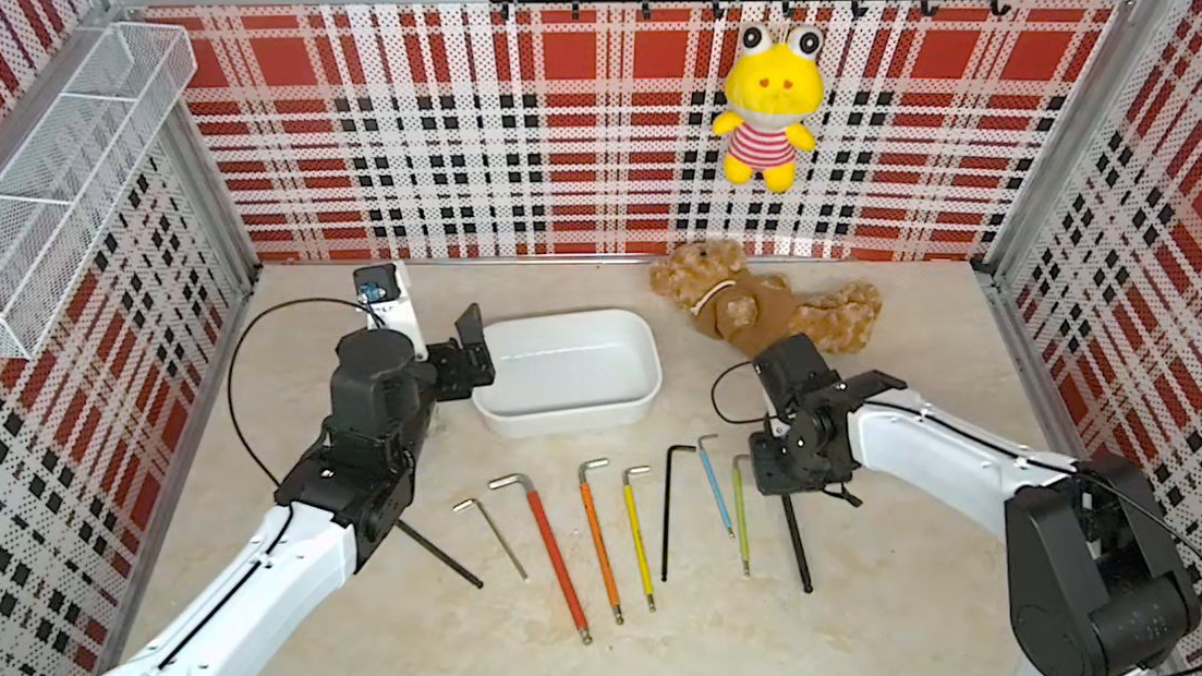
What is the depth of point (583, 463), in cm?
101.6
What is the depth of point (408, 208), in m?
1.226
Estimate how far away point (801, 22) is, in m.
0.979
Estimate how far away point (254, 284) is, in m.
1.254
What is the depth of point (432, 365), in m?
0.725
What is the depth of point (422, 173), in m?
1.174
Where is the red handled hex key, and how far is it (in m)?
(542, 521), 0.959 m
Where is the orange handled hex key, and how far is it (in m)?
(599, 540), 0.944 m
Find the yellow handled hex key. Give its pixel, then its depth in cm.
(636, 527), 95.9 cm
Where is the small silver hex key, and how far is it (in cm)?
(470, 501), 97.7 cm
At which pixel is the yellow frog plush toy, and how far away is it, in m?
(773, 83), 0.930 m
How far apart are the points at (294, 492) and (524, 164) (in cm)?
69.4
